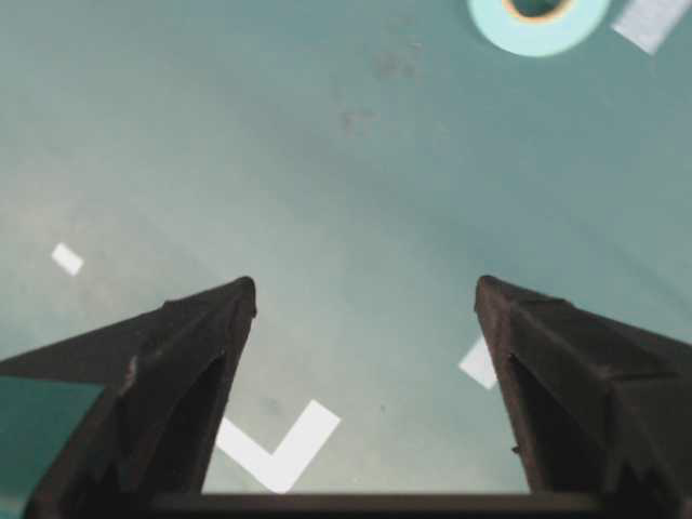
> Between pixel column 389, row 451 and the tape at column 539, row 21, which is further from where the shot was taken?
Farther: pixel column 389, row 451
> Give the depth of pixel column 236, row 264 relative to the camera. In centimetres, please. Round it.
It's about 35 cm away.
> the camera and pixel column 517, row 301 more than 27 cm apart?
no
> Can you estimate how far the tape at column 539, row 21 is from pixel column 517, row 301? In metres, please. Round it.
0.18 m or so.
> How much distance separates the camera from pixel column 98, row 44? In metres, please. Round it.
Close to 0.35 m.
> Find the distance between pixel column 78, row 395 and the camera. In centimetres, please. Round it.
Depth: 9 cm.
